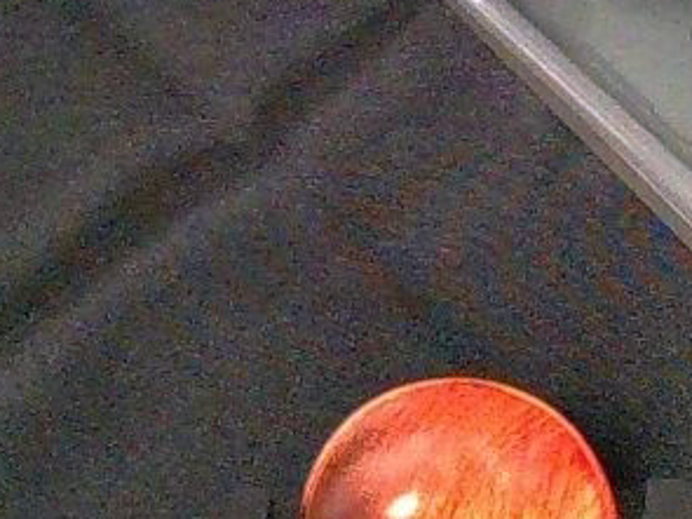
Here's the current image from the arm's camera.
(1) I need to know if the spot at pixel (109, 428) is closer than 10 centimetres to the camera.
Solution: no
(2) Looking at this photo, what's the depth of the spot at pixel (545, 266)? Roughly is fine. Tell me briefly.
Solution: Depth: 22 centimetres.
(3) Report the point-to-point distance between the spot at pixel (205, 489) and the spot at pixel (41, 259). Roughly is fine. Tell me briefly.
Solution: About 7 centimetres.
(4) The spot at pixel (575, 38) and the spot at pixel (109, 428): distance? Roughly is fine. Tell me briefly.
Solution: About 15 centimetres, straight-line.
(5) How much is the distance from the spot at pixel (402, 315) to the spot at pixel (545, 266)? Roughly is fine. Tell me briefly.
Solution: About 4 centimetres apart.
